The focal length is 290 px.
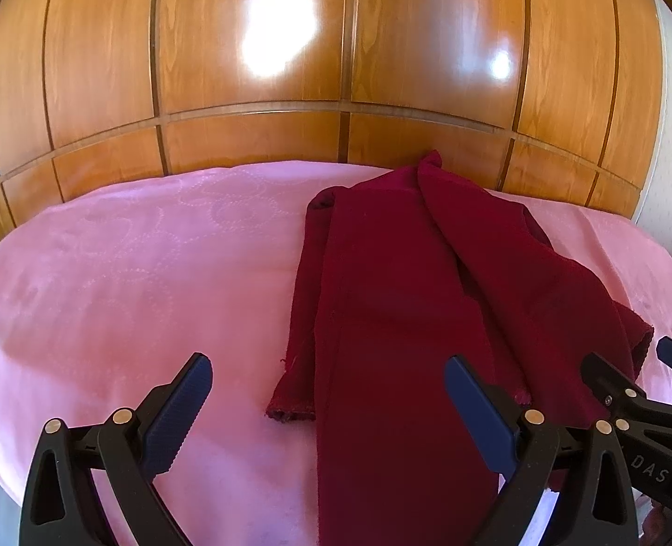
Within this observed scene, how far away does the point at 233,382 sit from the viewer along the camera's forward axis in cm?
16.4

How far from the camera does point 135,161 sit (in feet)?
1.582

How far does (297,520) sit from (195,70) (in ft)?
2.079

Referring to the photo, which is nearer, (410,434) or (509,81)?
(410,434)

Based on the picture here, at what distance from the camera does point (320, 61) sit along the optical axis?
413 mm

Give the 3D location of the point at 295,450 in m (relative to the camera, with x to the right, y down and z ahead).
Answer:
(-0.022, 0.097, 0.135)

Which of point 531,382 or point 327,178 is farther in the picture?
point 327,178

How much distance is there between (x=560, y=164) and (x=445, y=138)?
1.141 ft

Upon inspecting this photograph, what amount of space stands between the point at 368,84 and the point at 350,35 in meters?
0.104

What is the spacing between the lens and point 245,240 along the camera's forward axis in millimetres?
287

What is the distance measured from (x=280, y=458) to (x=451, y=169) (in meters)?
0.595

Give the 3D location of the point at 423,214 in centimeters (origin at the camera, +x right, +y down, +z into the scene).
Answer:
(10.4, -6.9, 32.6)

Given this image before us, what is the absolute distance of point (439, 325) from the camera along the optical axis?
0.648ft

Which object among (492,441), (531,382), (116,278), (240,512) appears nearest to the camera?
(492,441)

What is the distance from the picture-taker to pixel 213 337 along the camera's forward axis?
189mm

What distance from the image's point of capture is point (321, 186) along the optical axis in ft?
1.353

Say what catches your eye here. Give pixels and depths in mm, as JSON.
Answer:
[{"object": "pink bedspread", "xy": [120, 269], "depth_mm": 238}, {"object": "glossy wooden panelled wall", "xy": [255, 83], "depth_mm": 429}]

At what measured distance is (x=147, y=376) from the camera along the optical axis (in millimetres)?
155
